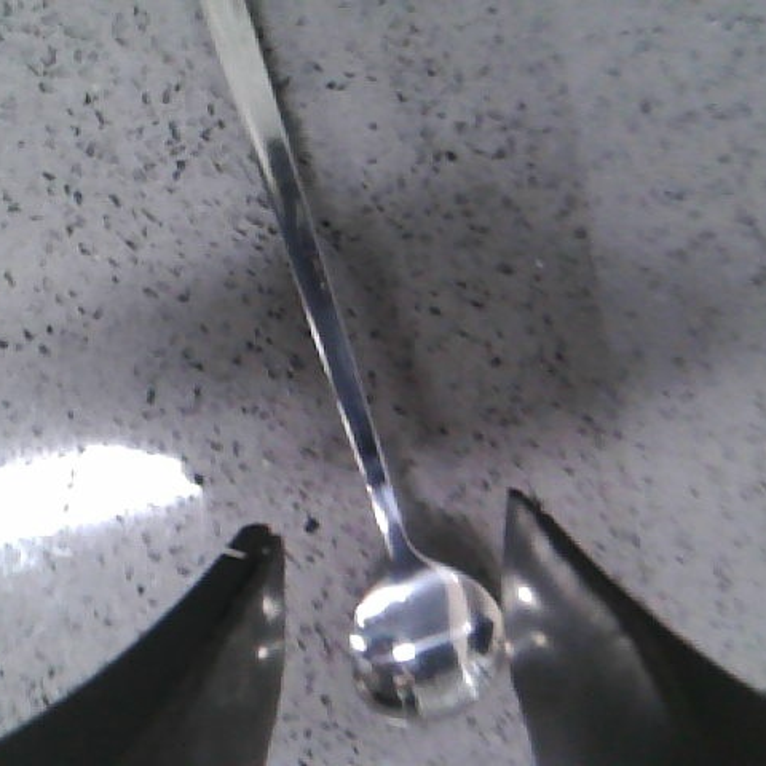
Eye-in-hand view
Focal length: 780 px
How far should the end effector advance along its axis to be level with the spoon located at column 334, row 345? 6.4 cm
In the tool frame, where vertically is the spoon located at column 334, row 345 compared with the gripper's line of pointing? 1.5 cm up
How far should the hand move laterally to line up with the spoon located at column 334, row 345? 1.4 cm left
